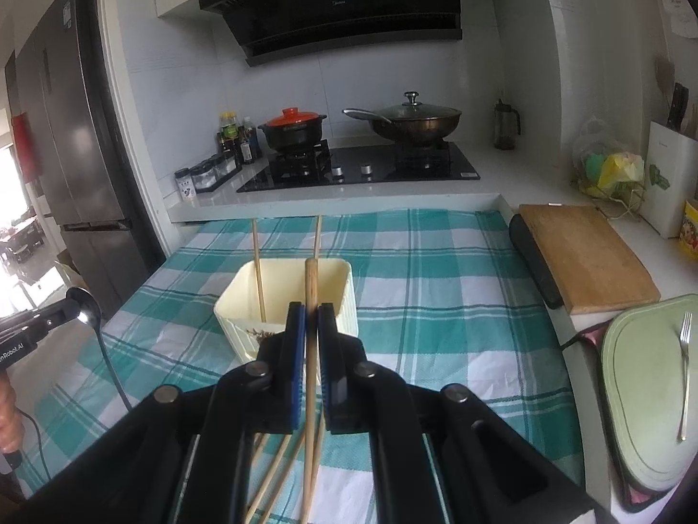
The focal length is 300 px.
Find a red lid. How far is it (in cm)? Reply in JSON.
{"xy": [292, 117], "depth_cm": 96.1}
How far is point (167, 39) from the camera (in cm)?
86.7
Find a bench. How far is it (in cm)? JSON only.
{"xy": [434, 284], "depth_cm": 48.6}
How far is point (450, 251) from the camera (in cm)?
55.7
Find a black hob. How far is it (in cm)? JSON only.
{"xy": [362, 176], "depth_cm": 85.8}
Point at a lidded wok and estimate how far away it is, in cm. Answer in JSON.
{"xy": [415, 123], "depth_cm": 77.1}
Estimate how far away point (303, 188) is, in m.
0.87
